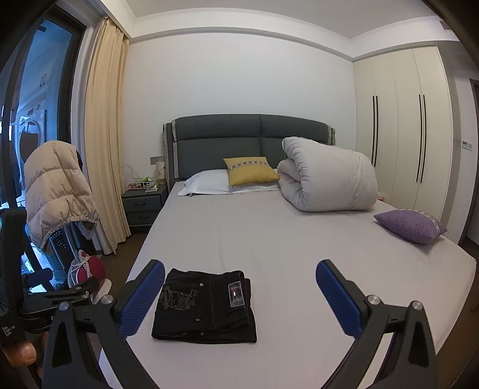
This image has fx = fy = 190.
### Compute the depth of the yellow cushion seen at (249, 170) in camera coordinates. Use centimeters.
around 142.4 cm

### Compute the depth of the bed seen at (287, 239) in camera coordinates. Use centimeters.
around 75.7 cm

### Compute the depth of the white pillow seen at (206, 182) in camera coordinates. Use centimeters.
around 144.2 cm

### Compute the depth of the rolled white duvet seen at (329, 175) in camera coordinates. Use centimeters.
around 91.9 cm

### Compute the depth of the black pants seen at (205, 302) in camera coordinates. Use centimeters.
around 40.4 cm

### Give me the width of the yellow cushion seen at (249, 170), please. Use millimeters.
around 358 mm

